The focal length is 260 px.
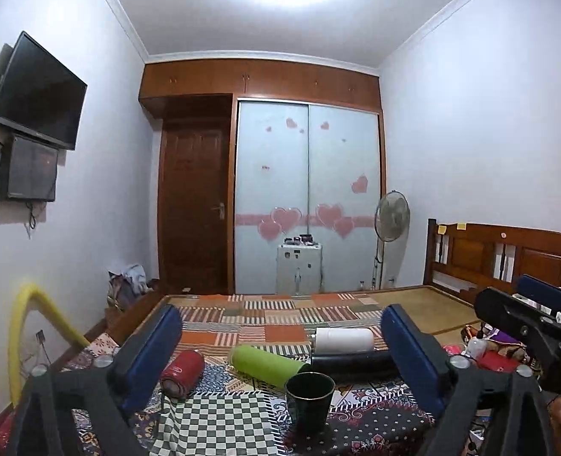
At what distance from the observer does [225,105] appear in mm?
2552

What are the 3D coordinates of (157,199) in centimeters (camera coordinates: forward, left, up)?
(282.8, 143.8, 34.3)

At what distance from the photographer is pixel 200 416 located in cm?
33.9

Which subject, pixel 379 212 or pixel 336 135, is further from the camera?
pixel 336 135

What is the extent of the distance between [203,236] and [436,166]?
2.462 metres

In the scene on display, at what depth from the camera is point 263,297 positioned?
1.581m

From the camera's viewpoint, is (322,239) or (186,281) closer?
(322,239)

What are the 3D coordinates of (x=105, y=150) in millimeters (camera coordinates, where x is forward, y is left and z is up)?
(1653, 1374, 617)

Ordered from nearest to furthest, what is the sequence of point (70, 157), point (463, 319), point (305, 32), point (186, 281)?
point (463, 319), point (70, 157), point (305, 32), point (186, 281)

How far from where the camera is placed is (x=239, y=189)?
2392 mm

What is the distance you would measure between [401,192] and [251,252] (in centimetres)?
151.0

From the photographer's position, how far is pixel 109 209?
5.959 ft

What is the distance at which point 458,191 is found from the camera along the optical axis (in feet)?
4.824

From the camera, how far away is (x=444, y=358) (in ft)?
0.242

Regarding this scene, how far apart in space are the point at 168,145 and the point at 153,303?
2196mm

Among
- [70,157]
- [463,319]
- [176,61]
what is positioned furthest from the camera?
[176,61]

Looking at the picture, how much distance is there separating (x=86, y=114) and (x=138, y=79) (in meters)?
1.041

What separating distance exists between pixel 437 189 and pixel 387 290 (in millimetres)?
851

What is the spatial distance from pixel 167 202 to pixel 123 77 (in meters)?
1.538

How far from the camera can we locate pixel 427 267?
176.7 cm

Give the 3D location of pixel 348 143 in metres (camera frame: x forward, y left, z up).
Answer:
(2.478, -0.682, 0.852)

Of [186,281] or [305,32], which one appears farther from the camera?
[186,281]

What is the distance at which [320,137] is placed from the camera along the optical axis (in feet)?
8.025
